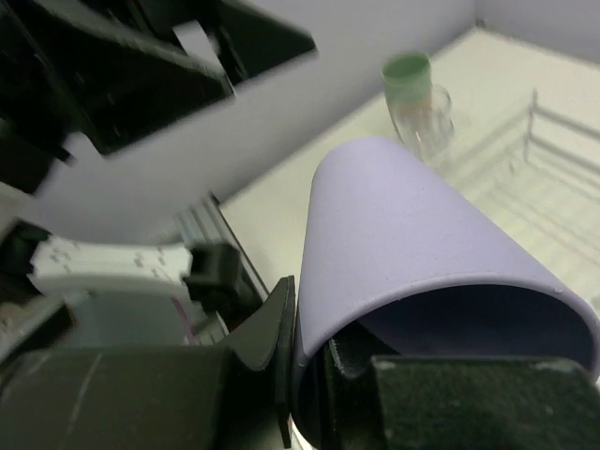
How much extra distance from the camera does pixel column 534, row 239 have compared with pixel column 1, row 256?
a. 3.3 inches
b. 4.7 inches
a. 3.3 inches

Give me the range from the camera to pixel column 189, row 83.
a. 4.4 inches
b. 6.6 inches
b. 6.6 inches

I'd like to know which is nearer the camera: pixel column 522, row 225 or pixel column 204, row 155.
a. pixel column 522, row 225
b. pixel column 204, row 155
a. pixel column 522, row 225

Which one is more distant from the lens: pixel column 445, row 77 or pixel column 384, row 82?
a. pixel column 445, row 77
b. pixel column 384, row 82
a. pixel column 445, row 77

